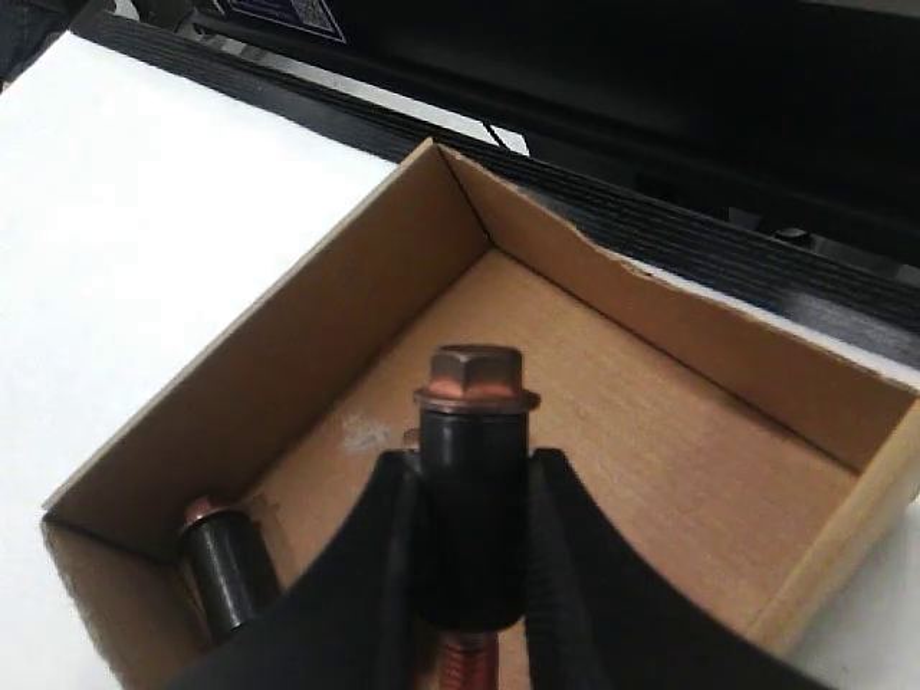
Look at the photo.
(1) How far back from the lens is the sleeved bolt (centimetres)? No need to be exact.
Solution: 11 cm.
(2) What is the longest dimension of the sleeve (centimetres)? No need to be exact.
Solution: 4 cm.
